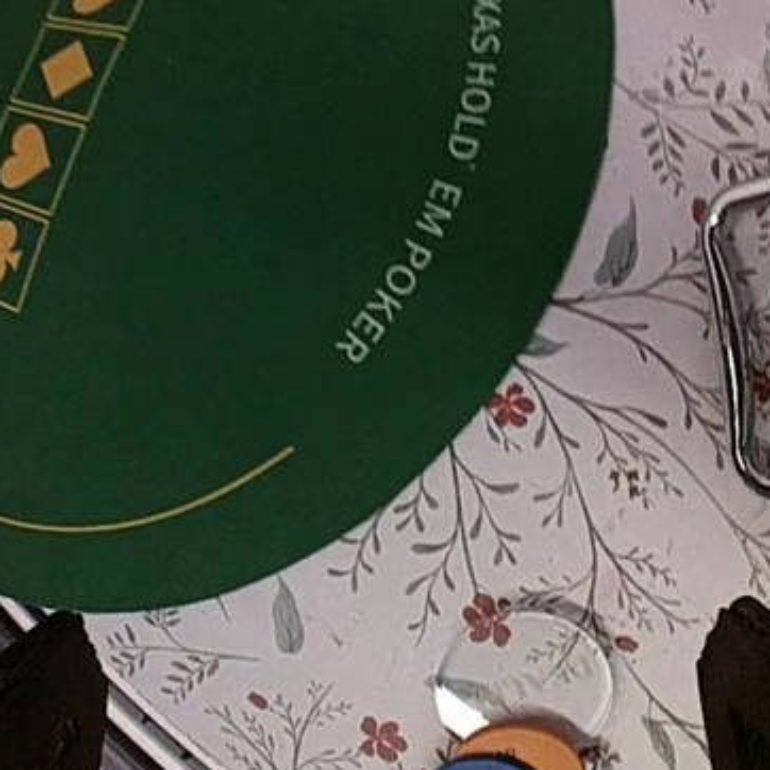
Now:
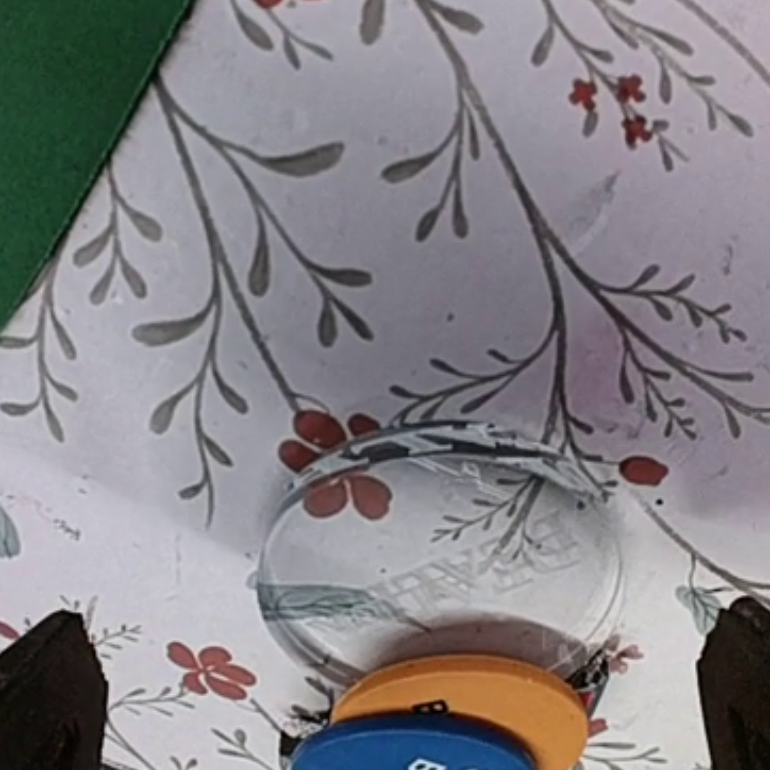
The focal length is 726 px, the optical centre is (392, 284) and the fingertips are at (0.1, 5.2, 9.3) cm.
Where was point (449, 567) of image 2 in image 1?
[530, 677]
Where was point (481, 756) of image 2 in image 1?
out of view
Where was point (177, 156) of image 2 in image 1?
[452, 476]
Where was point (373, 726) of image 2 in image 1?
[474, 760]
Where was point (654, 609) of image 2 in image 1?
[628, 727]
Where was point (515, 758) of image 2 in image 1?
out of view
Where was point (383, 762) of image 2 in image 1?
out of view
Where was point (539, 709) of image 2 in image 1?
[562, 765]
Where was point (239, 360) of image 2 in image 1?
[456, 566]
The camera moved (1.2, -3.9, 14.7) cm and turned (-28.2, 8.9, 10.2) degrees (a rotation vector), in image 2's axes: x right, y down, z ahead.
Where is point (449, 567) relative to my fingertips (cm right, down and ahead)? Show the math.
In image 1: (530, 677)
Lens distortion: too large to triangulate
Estimated depth ≈ 11.3 cm
Right of the camera ≈ 0.9 cm
Down from the camera ≈ 4.7 cm
From the fingertips = (right, down, depth) − fingertips = (0.9, 4.7, 11.3) − (0.1, 5.2, 9.3) = (0.8, -0.5, 2.0) cm
Between the fingers? no
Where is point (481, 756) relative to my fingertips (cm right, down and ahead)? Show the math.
In image 1: out of view, so can't triangulate
Estimated depth ≈ 11.0 cm
Right of the camera ≈ 1.6 cm
Down from the camera ≈ 8.4 cm
From the fingertips = (right, down, depth) − fingertips = (1.6, 8.4, 11.0) − (0.1, 5.2, 9.3) = (1.5, 3.2, 1.7) cm
Between the fingers? no
